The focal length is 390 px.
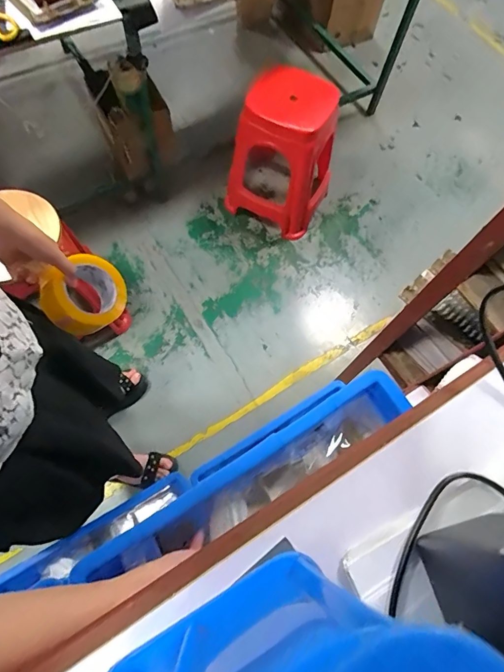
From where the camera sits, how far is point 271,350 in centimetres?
139.9

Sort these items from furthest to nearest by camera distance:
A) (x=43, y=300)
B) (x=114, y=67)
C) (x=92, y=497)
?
(x=114, y=67) → (x=92, y=497) → (x=43, y=300)

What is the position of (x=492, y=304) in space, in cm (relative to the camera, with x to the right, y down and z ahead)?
(36.4, -4.7, 59.2)

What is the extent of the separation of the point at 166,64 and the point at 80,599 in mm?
2366

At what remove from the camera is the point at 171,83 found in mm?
2004

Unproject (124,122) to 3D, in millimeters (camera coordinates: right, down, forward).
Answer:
(-437, -731, 1343)

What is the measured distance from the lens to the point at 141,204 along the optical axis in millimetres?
1581

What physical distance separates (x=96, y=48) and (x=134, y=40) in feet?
3.249

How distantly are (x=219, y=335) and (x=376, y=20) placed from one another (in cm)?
205.8

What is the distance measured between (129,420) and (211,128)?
1558mm

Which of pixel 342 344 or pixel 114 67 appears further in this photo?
pixel 342 344

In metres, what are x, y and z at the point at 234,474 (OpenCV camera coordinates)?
(-0.021, 0.173, 0.488)

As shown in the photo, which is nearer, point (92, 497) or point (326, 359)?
point (92, 497)

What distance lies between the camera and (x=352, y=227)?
64.46 inches

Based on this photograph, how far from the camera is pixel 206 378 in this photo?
134.6 cm

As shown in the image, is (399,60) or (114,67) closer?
(114,67)

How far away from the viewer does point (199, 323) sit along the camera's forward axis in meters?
1.426

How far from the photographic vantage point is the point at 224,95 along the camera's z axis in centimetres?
208.4

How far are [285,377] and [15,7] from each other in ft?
3.910

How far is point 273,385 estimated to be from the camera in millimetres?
1337

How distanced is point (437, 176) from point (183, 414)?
4.806 feet

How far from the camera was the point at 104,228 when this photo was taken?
4.986ft

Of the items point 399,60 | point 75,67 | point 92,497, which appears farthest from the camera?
point 399,60
